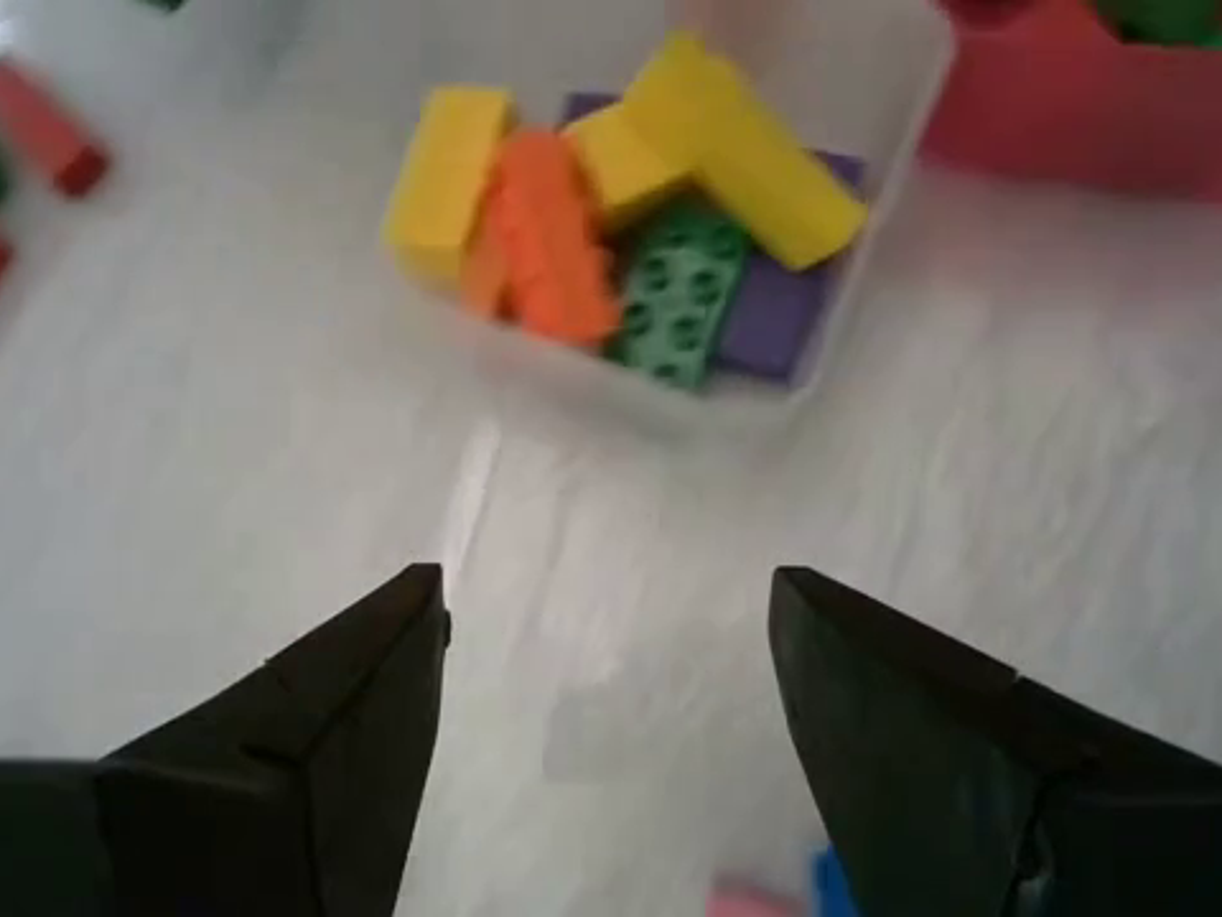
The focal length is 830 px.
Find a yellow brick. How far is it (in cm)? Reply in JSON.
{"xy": [464, 126], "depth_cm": 27.8}
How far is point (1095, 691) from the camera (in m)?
0.230
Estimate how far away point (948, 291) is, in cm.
26.4
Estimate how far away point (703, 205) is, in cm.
26.2
